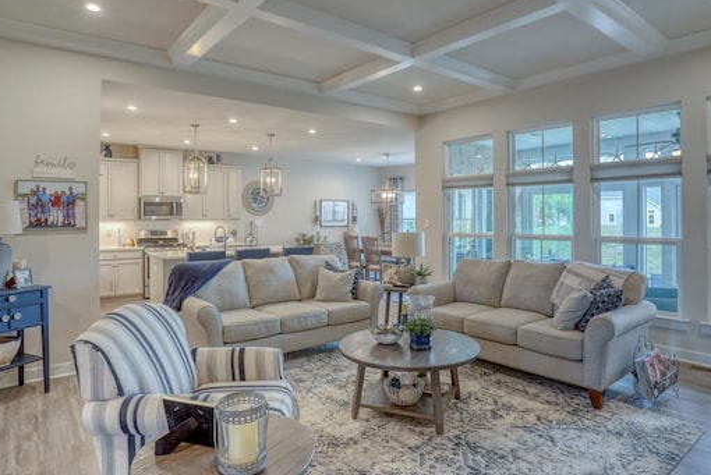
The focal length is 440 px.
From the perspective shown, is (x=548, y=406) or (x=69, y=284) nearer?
(x=548, y=406)

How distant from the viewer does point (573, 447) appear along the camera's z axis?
8.72ft

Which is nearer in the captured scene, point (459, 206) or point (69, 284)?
point (69, 284)

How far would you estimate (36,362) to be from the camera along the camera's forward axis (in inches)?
152

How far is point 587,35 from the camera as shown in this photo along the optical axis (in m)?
3.89

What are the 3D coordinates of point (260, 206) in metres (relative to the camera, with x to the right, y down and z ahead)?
(-2.06, -0.68, 9.53)

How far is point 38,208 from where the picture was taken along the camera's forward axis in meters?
3.77

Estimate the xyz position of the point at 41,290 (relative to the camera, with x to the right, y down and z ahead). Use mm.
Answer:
(-2487, 413, 3530)

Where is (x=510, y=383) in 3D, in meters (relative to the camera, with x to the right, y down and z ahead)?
(1.27, 1.19, 3.67)

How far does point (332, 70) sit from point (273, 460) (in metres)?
4.26

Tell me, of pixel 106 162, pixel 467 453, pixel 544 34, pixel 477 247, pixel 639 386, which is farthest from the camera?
pixel 106 162

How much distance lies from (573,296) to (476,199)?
2799mm

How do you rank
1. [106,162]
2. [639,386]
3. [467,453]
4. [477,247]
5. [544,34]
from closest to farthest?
[467,453] < [639,386] < [544,34] < [477,247] < [106,162]

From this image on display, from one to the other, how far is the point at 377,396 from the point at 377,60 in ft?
10.5

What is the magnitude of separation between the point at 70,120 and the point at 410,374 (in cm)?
360

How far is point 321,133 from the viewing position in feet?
22.8

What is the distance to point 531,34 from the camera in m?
3.87

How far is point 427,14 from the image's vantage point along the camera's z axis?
3496mm

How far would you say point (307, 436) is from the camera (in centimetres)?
163

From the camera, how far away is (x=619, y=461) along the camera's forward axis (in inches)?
98.7

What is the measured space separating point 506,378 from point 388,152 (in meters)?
6.27

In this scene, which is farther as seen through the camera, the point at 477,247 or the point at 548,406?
the point at 477,247

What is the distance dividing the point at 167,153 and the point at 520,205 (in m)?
6.21
